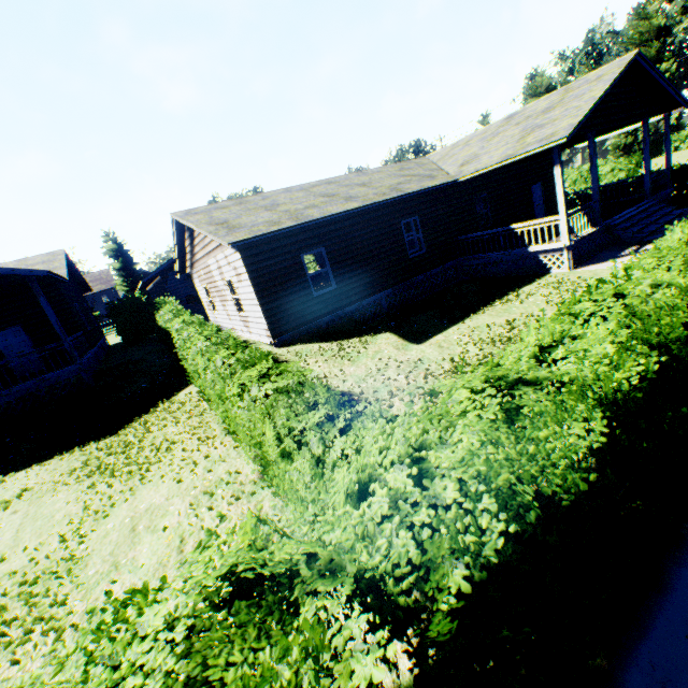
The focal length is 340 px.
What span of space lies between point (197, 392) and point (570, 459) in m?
9.99

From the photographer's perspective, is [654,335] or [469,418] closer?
[469,418]

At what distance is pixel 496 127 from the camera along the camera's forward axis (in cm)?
1669

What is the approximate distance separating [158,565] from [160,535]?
65cm

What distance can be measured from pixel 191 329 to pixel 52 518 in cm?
650

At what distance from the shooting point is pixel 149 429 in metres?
9.03

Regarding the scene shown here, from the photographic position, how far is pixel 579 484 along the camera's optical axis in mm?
2365

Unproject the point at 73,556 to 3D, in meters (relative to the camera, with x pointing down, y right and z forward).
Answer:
(3.52, -4.48, 5.70)

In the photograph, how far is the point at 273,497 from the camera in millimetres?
5812

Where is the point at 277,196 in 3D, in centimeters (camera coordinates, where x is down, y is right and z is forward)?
(-662, -296, 1541)

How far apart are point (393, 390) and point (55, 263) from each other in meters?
19.6

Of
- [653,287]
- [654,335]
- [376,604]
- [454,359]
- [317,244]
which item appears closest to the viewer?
[376,604]

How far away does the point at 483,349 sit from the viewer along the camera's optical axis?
342 inches

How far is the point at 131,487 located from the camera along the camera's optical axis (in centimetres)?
712

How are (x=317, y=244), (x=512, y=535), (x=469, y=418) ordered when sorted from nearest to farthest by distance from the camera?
(x=512, y=535), (x=469, y=418), (x=317, y=244)

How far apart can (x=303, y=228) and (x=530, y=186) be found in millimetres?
14500

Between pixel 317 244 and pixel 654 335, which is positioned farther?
pixel 317 244

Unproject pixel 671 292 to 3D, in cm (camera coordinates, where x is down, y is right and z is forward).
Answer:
(-61, 390, 409)

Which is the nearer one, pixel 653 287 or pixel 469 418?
pixel 469 418

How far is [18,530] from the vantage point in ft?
21.5

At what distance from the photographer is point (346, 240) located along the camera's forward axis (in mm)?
13352

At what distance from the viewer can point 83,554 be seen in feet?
18.9

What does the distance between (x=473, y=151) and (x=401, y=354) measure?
39.1 ft
